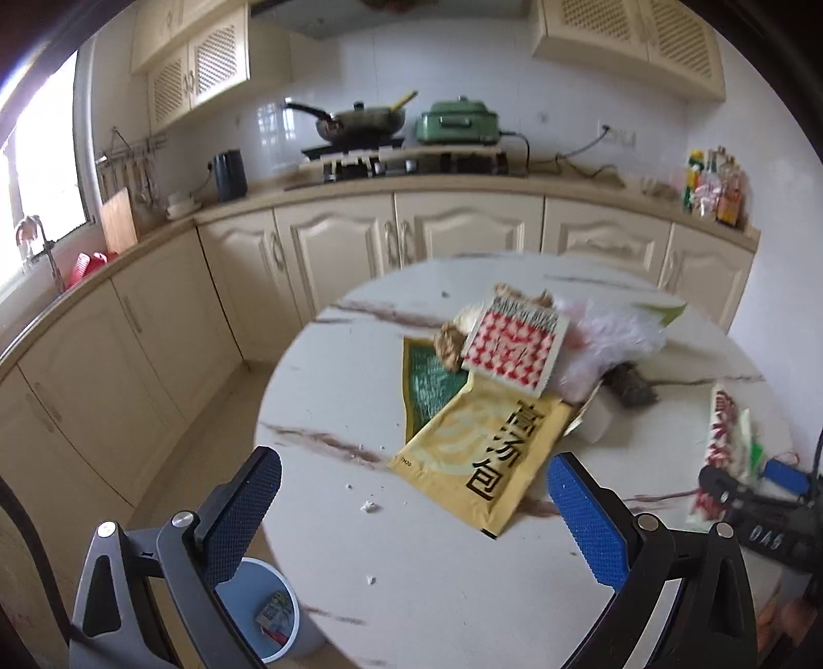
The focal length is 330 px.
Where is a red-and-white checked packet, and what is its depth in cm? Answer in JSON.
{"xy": [515, 345], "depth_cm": 24.1}
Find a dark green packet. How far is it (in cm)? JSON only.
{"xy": [432, 386], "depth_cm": 26.0}
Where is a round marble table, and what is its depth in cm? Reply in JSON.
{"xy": [453, 582], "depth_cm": 13.9}
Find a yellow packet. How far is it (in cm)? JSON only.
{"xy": [484, 453], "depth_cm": 20.1}
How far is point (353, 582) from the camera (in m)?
0.142
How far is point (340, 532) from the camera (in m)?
0.165
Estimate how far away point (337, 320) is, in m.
0.355
